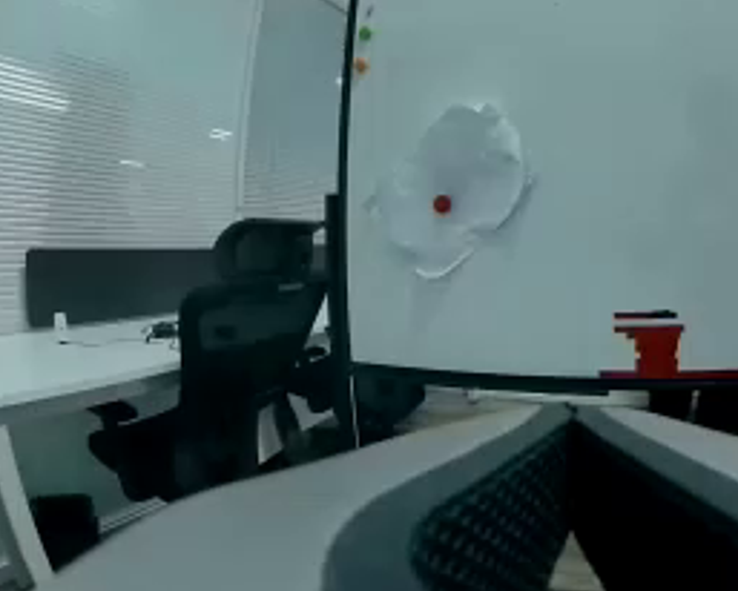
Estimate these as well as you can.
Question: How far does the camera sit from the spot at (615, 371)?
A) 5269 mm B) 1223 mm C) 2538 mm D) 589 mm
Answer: D

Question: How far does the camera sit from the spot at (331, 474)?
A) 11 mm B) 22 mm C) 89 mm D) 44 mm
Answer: C

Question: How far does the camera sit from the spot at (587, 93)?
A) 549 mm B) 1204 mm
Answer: A

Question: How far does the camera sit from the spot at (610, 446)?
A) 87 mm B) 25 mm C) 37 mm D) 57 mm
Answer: A

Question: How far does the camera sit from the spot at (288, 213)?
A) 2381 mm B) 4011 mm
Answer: A

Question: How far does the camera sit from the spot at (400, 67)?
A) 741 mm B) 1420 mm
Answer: A

